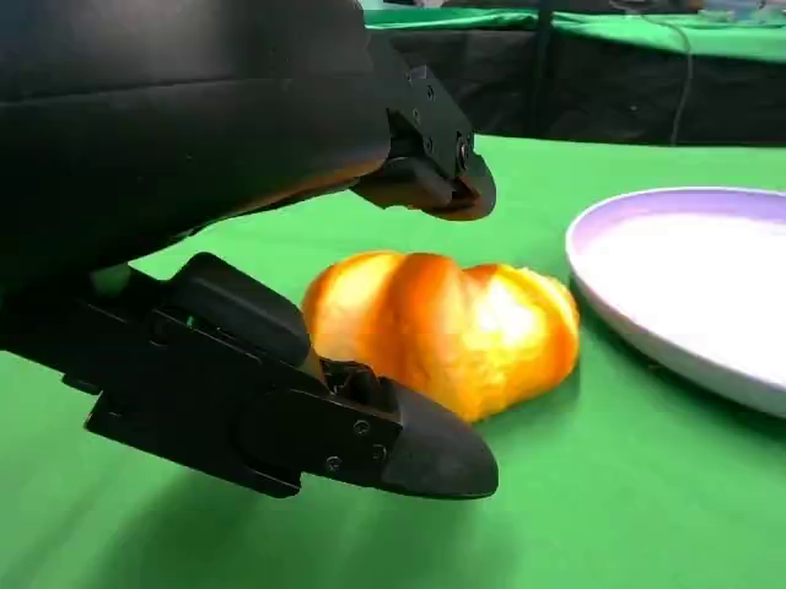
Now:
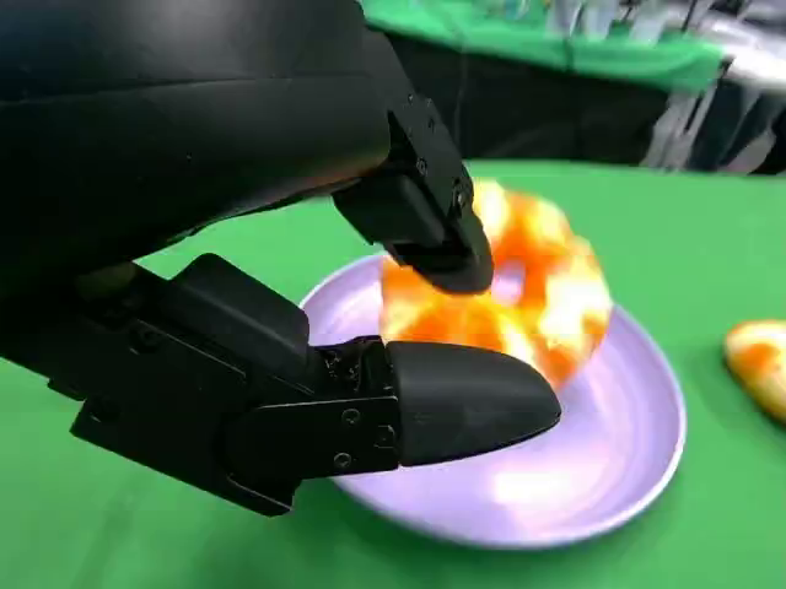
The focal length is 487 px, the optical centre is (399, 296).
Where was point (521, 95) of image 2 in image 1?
[757, 100]
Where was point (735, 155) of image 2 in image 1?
out of view
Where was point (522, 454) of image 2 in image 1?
out of view
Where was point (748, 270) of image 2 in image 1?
out of view
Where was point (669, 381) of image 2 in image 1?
out of view
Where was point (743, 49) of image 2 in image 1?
out of view
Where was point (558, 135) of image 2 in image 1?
out of view
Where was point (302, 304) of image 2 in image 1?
[576, 218]
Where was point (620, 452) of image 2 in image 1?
out of view
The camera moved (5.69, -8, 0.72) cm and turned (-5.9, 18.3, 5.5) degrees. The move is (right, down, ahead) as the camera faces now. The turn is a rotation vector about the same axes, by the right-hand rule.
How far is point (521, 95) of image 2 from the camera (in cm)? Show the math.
Same point in image 1: (757, 100)
Lens distortion: small
Corrected for the turn = (757, 100) rotated by (5.9, -18.3, -5.5) degrees = (549, 51)
Parallax in y = 51 - 95 = -44 px
Pixels from centre = 51 - 296 = -245 px
Depth = (focal length * move down - pixels from centre * move ahead) / parallax = (487 * (-8) - (-245) * 0.72) / (-44) = (-3896 - (-176.4)) / (-44) = -3719.6 / (-44) = 84.5 cm
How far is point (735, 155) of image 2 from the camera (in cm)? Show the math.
Same point in image 1: out of view, so can't triangulate
Depth ≈ 90.8 cm
